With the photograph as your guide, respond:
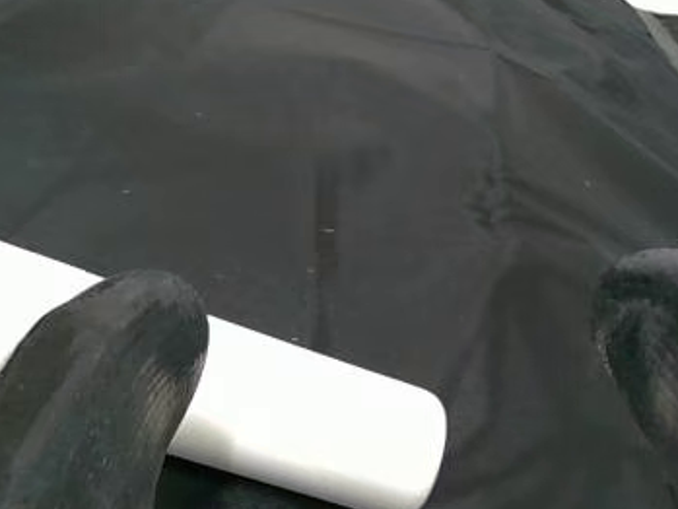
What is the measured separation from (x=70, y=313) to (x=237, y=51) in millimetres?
224

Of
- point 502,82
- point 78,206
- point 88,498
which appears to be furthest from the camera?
point 502,82

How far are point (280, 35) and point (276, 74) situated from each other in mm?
32

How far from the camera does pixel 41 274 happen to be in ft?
0.494

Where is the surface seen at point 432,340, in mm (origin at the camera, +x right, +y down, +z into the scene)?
(25, 23, 216)

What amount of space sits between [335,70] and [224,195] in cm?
9.2

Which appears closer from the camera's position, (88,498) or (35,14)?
(88,498)

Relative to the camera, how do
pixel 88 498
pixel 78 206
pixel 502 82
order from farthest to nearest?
pixel 502 82 → pixel 78 206 → pixel 88 498

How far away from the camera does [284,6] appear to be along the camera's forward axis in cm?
33.1

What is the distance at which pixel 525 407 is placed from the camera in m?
0.209

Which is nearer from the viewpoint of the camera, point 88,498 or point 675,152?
point 88,498

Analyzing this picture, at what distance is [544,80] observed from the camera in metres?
0.364

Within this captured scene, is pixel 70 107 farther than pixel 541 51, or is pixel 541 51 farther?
pixel 541 51

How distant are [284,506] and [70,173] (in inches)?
4.30

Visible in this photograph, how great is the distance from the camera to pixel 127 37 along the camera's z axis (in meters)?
0.271

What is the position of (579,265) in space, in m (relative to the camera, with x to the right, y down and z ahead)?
(0.080, 0.003, 0.261)

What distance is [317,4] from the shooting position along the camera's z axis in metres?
0.343

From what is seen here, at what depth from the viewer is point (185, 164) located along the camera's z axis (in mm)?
235

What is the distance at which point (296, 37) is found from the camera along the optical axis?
0.311m

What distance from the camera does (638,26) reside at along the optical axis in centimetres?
52.4

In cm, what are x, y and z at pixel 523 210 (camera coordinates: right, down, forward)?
(6.4, -1.6, 27.4)

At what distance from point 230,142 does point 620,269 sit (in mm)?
169

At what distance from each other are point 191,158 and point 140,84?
3.7cm
